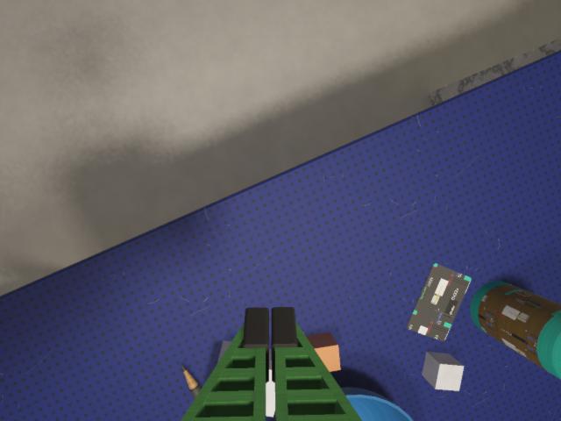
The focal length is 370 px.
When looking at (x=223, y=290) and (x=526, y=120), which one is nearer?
(x=223, y=290)

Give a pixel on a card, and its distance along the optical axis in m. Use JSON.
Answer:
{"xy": [438, 303], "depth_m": 0.452}

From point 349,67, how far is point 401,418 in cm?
99.2

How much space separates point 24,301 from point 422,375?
0.463m

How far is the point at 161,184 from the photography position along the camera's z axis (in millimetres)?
1102

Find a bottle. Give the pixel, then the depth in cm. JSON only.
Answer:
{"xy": [521, 322], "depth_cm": 38.1}

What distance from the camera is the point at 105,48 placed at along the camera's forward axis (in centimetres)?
104.7

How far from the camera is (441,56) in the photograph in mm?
1174

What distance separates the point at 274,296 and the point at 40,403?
0.277 meters

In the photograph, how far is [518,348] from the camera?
38.7 cm

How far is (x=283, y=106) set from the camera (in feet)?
3.694

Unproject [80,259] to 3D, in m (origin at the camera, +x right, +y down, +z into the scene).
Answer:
(-0.588, 0.143, 1.092)

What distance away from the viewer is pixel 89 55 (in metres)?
1.043

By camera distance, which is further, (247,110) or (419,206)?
(247,110)

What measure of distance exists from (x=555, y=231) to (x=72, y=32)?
1.200 meters

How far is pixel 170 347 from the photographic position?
416 mm

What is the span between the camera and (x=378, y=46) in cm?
114.5

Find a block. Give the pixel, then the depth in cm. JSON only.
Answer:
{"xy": [443, 371], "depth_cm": 42.8}

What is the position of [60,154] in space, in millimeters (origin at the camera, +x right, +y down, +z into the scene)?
(-627, -158, 1058)

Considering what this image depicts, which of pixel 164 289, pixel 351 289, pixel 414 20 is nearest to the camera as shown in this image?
pixel 164 289
